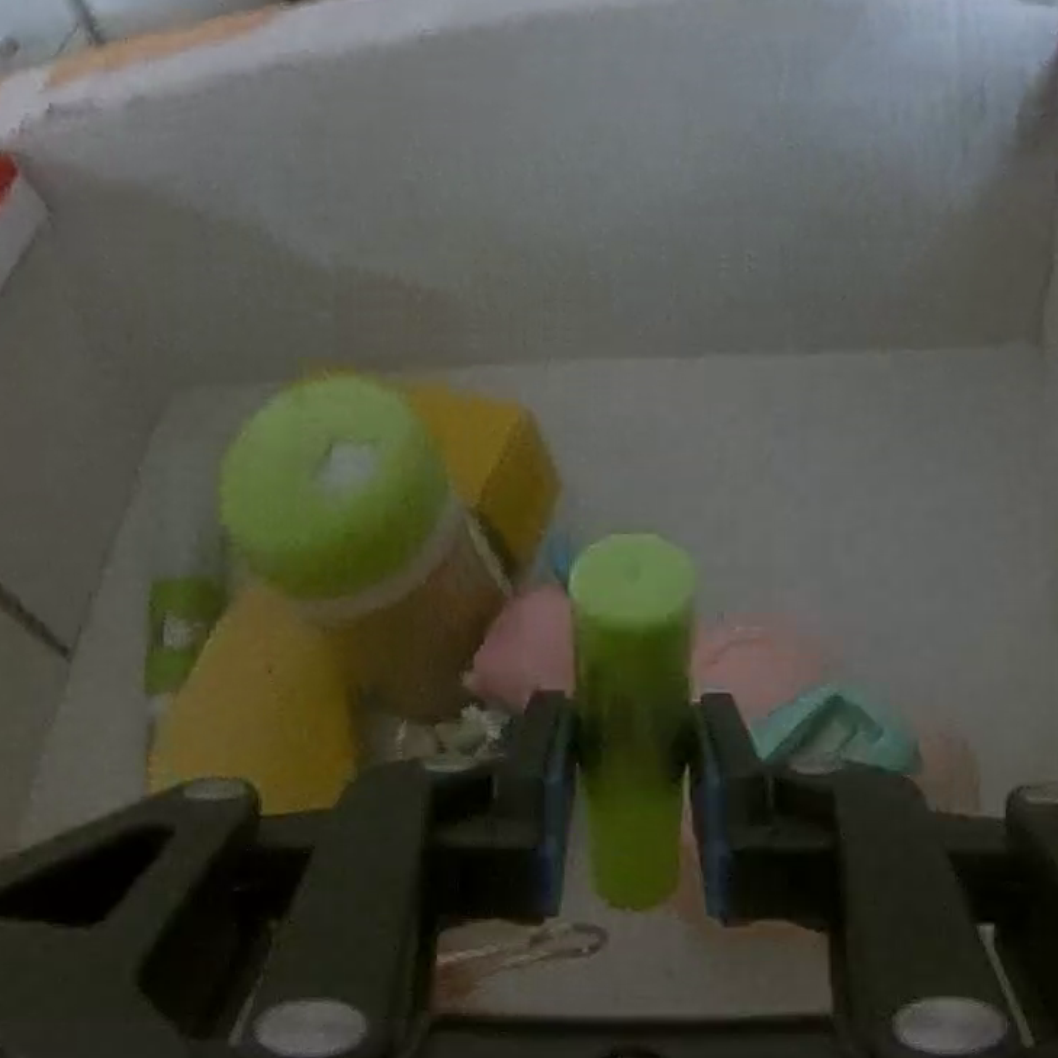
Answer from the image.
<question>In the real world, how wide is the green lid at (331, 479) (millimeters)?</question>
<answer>42 millimeters</answer>
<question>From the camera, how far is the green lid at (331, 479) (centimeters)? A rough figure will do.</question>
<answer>19 centimeters</answer>
